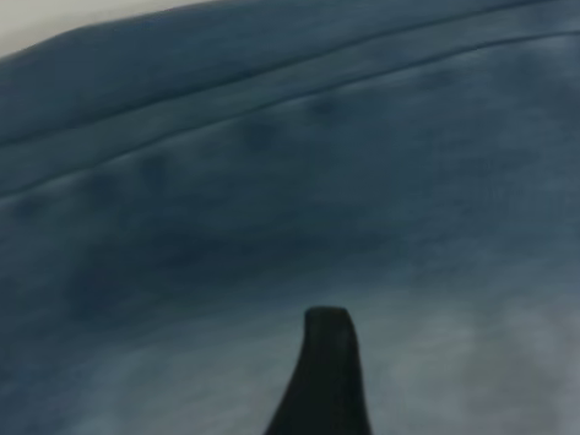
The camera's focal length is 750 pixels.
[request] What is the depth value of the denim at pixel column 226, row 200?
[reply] 22.8 cm.
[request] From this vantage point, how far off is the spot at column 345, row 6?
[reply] 24.9 cm.
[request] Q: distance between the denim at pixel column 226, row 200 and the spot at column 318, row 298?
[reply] 4.1 cm.
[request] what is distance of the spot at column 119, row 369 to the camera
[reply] 21.6 cm.
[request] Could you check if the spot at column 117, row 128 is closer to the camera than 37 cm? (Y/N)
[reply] Y.
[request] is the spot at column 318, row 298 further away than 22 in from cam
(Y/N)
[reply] N.
